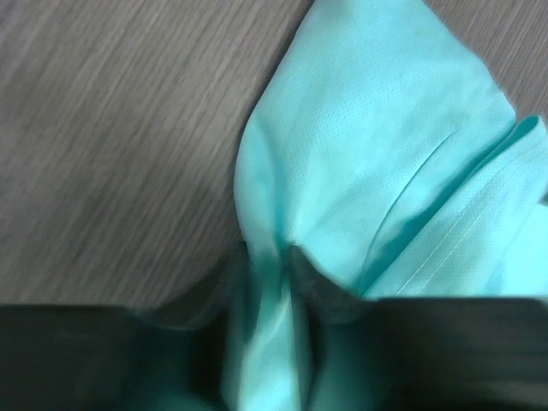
true distance pixel (209, 128) to pixel (109, 169)	0.043 m
pixel (209, 128) depth value	0.140 m
pixel (139, 276) behind pixel (227, 302) (depth)	0.062 m
depth at pixel (109, 169)	0.130 m
viewer distance to pixel (443, 200)	0.153 m
depth reading for pixel (294, 234)	0.135 m
